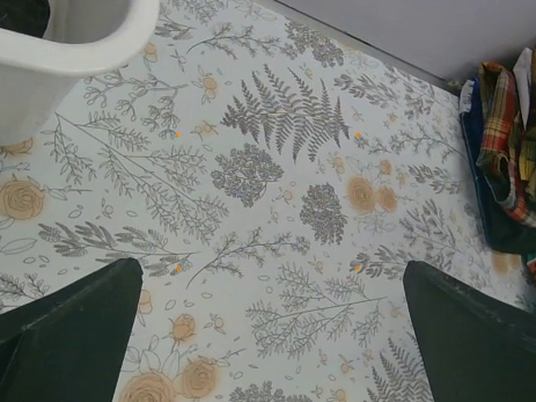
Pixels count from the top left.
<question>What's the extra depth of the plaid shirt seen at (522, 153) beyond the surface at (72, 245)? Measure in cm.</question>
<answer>26.0 centimeters.</answer>
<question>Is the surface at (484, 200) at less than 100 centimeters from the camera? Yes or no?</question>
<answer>Yes.</answer>
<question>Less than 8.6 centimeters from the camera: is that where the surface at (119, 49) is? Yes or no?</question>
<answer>No.</answer>
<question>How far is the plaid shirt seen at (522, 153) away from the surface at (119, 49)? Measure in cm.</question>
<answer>54.6 centimeters.</answer>
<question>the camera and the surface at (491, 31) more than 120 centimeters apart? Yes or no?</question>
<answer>No.</answer>
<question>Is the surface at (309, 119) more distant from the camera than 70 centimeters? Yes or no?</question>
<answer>No.</answer>
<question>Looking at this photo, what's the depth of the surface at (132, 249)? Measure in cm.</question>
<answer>33.0 centimeters.</answer>
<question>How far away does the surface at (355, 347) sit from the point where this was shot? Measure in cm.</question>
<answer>42.5 centimeters.</answer>
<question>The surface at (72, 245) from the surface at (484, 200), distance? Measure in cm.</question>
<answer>50.5 centimeters.</answer>
